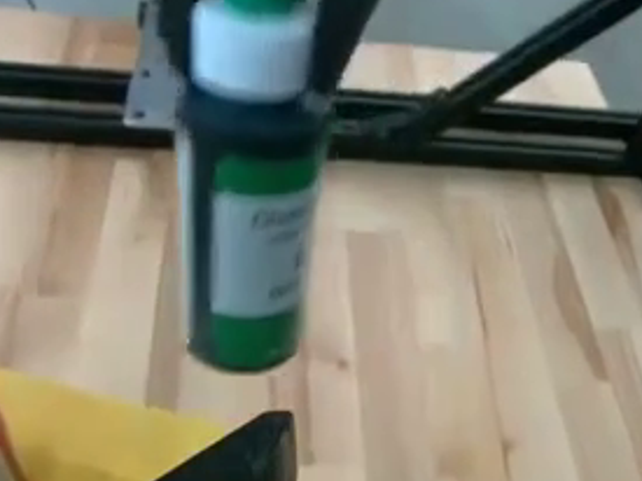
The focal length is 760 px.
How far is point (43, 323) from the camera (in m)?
0.48
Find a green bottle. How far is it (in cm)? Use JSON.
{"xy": [253, 127], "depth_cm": 16.0}
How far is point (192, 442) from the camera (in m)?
0.45
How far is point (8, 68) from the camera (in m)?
0.60
